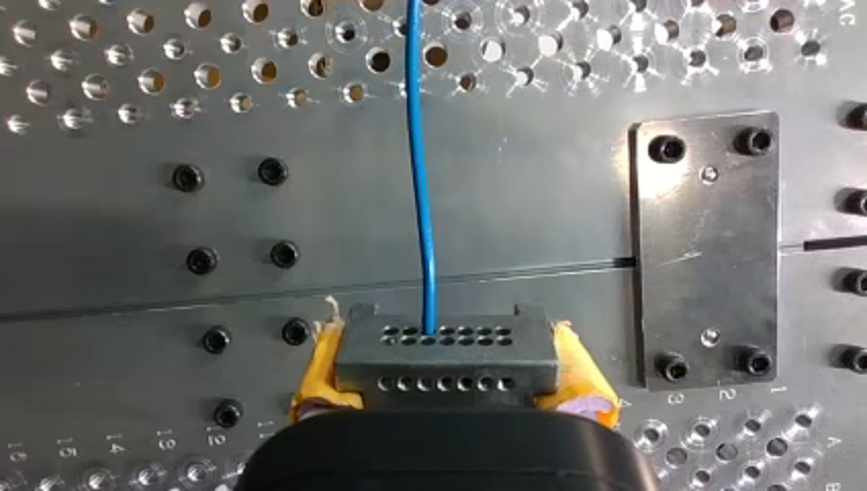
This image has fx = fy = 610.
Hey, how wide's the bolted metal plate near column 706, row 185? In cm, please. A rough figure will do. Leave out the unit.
5
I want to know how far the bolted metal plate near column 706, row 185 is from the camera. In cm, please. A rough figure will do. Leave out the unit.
22
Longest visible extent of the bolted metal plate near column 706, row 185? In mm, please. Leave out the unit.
99
